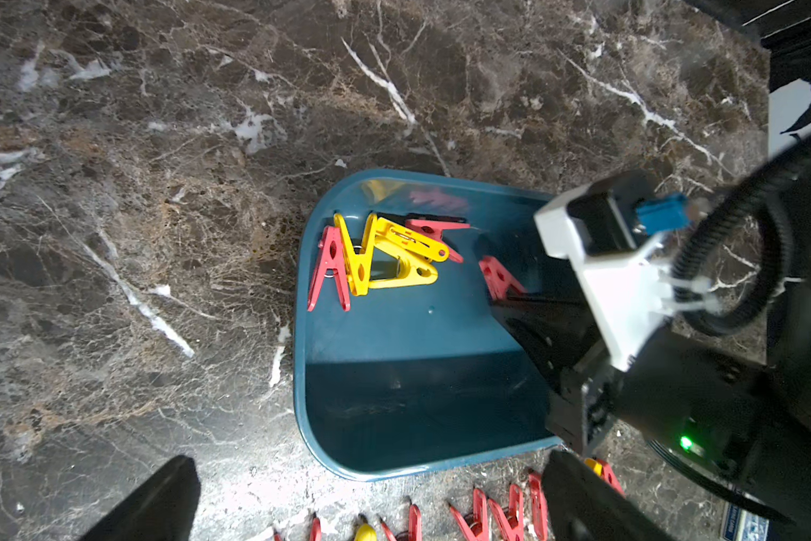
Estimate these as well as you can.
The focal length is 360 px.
side shift to align with the single red clothespin at (501,280)	right by 0.109m
the single red clothespin at (501,280) offset from the fingertips along pointing direction	0.193m
